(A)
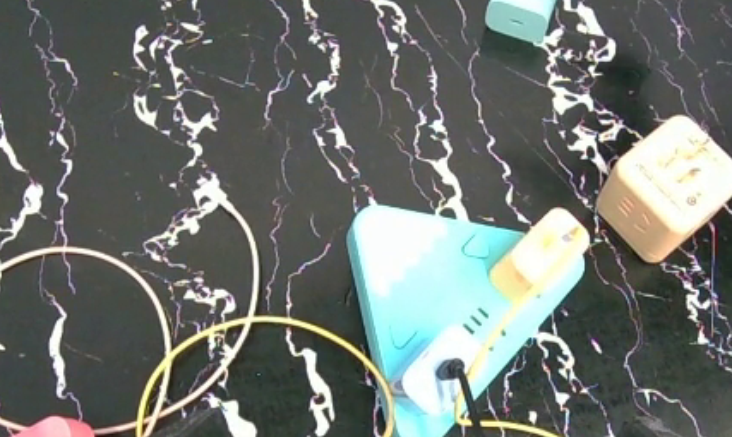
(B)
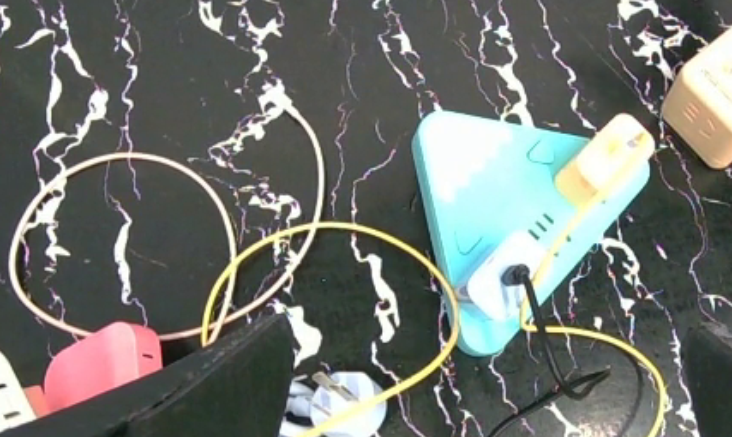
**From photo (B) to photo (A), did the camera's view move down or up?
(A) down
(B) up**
(B) up

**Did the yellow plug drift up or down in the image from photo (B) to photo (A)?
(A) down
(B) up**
(A) down

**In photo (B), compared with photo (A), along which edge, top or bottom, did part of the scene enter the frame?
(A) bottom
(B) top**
(A) bottom

